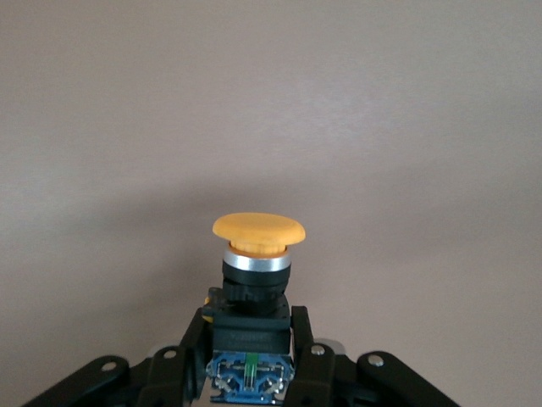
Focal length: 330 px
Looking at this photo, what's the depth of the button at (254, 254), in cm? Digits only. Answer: 12.8
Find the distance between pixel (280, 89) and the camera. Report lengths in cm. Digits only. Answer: 27.0
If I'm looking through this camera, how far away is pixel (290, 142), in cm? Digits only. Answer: 27.6
